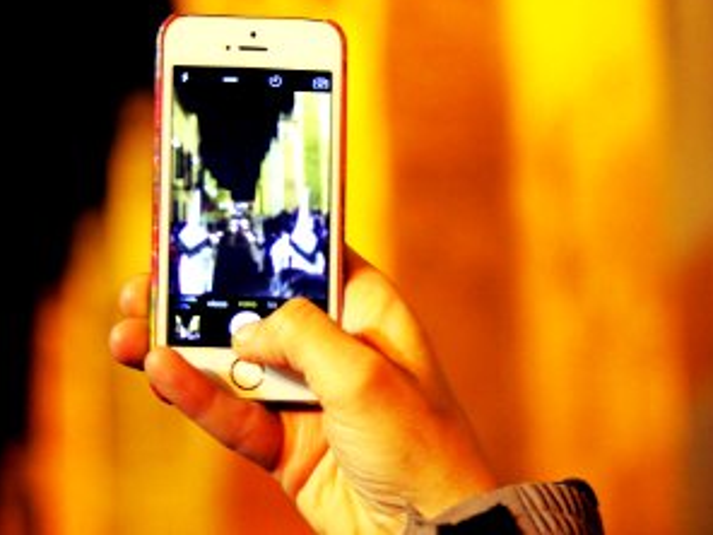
Prompt: Work out how long the smartphone at (244, 184) is.
(A) 2.7 cm
(B) 12.0 cm
(C) 5.7 cm
Response: B

Prompt: I'm about to grab the smartphone at (244, 184). How wide is it?
(A) 10.1 cm
(B) 5.9 cm
Response: B

Prompt: Along the viewing direction, how far away is the smartphone at (244, 184)?
(A) 35.0 cm
(B) 20.6 cm
(C) 59.6 cm
Response: C

